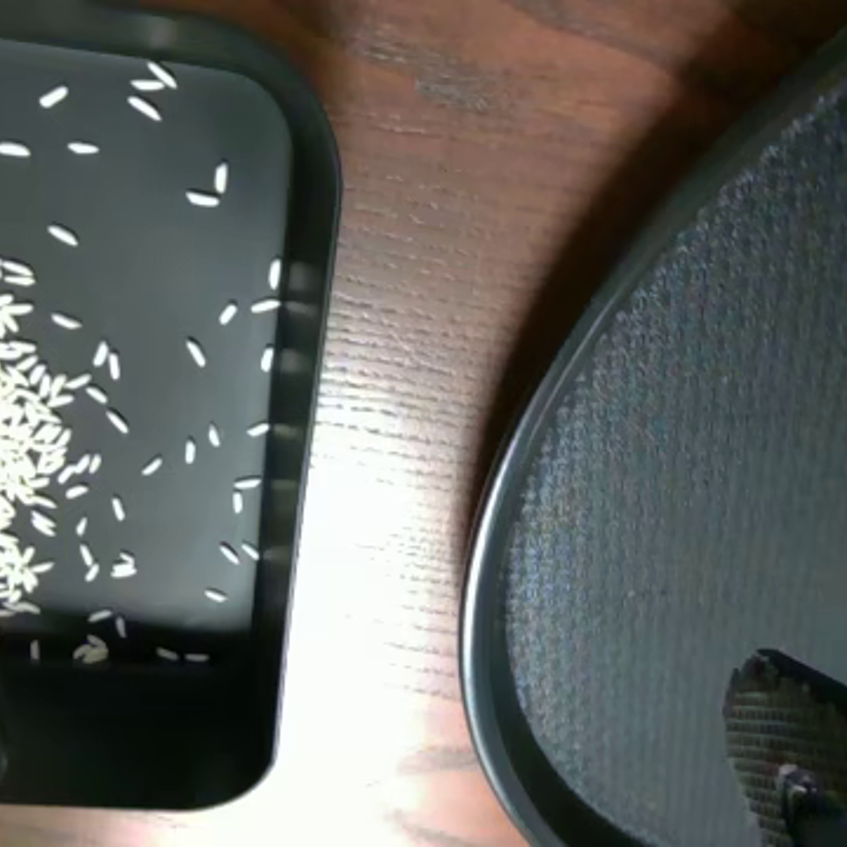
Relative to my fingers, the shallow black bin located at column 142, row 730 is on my left.
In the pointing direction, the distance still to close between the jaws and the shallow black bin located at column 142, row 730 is 0.082 m.
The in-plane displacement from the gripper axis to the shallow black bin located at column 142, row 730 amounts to 0.063 m left and 0.098 m down.
